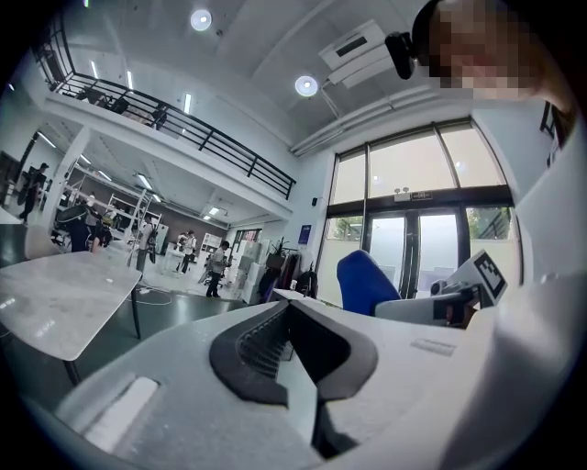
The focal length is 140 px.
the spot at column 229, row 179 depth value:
2.8 metres
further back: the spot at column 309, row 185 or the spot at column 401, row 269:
the spot at column 309, row 185
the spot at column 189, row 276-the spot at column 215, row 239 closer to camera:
the spot at column 189, row 276
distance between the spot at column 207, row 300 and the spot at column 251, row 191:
2.8 metres
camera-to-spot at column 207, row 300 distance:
2.7 metres
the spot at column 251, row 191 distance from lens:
3.1 metres
